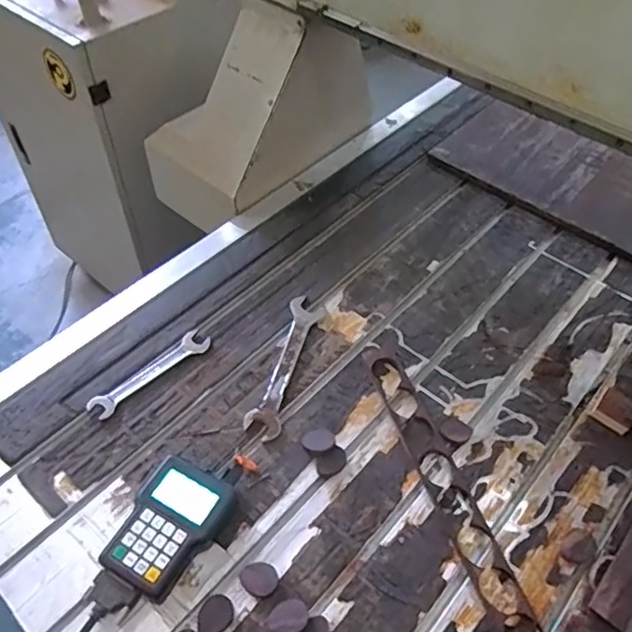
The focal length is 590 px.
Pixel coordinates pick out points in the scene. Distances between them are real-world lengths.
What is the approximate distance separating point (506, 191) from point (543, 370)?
1.302 ft

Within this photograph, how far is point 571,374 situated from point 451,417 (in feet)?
0.663

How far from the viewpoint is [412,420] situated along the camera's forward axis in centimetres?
81.6

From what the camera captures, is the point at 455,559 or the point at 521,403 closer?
the point at 455,559

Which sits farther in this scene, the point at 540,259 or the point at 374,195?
the point at 374,195

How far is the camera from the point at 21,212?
86.19 inches

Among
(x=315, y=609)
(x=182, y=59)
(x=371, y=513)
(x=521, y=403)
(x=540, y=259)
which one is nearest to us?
(x=315, y=609)

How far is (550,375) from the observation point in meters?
0.867

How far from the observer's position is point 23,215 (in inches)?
85.90

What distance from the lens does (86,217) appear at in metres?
1.950

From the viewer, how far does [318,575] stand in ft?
2.243

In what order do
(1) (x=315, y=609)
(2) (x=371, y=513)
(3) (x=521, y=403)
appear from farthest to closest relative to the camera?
(3) (x=521, y=403) > (2) (x=371, y=513) > (1) (x=315, y=609)

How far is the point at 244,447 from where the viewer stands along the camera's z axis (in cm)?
78.0

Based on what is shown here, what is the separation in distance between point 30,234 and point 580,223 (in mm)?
1877

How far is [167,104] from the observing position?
1.326 metres

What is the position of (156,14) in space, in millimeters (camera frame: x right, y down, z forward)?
(-320, -604, 1180)

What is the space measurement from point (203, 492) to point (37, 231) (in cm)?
175.6

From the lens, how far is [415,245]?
1.039 meters

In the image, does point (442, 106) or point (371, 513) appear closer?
point (371, 513)

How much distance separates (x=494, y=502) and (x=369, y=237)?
50.0cm

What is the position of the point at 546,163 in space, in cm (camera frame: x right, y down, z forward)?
(45.6, -30.1, 116.4)

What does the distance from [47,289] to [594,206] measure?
5.413ft

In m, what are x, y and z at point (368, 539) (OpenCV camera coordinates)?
(0.063, 0.270, 0.713)
